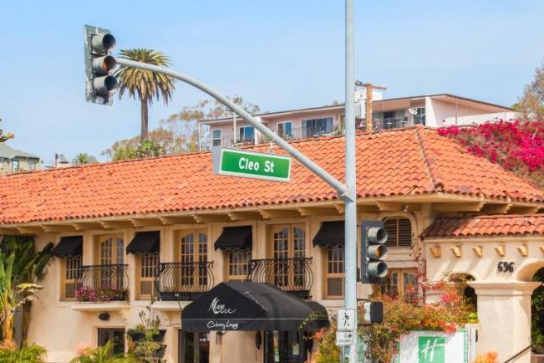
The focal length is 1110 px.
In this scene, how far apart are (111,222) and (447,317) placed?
39.5 ft

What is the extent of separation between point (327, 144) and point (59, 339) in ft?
34.0

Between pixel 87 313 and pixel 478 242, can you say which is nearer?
pixel 478 242

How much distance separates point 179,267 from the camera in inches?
1227

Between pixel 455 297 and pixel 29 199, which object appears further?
pixel 29 199

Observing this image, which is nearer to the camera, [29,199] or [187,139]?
[29,199]

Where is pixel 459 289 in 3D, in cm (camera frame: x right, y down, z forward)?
(420, 243, 2473)

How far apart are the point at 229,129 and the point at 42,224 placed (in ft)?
145

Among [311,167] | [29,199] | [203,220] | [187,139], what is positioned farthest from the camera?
[187,139]

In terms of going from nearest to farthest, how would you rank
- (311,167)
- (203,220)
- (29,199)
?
(311,167) → (203,220) → (29,199)

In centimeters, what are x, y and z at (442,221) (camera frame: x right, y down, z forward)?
(392, 91, 2541)

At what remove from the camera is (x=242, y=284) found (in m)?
26.5

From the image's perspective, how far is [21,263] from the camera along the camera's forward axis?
3480 cm

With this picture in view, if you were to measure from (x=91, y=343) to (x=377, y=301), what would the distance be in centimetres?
1387

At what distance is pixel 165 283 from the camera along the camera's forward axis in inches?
1224

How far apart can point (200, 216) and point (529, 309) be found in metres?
9.93

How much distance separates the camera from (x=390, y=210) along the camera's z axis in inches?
1039

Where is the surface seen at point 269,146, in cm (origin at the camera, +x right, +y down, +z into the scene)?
(-7, -105, 3405)

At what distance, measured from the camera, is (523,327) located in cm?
2373

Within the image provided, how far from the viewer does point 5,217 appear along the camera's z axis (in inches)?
1390

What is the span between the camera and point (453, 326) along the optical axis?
23677 millimetres

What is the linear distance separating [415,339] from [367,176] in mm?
4650

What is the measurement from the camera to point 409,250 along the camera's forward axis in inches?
1022
